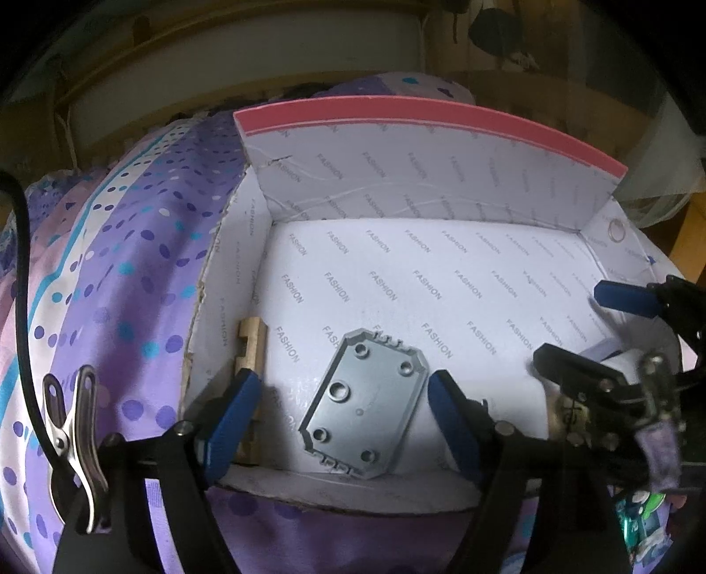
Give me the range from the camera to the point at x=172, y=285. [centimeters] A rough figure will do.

17cm or so.

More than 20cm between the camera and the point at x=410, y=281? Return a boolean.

False

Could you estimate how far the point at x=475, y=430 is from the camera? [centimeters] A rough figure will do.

Around 7cm.

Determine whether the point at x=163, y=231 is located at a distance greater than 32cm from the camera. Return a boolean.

False

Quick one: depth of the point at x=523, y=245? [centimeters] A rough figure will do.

Close to 18cm.

